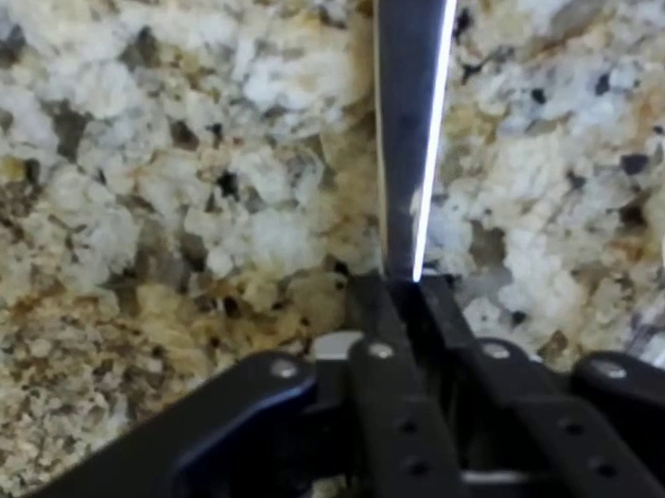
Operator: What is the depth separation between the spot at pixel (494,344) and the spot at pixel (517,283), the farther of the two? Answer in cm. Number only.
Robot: 4.0
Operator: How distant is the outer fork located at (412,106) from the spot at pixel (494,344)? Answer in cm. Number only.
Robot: 5.6
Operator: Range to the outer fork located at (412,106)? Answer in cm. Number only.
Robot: 15.6
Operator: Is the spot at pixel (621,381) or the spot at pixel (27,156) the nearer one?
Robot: spot at pixel (621,381)
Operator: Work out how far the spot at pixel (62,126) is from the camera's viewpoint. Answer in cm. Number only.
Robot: 15.7
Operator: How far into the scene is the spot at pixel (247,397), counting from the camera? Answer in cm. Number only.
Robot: 11.1
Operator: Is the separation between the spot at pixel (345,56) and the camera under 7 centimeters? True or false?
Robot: False
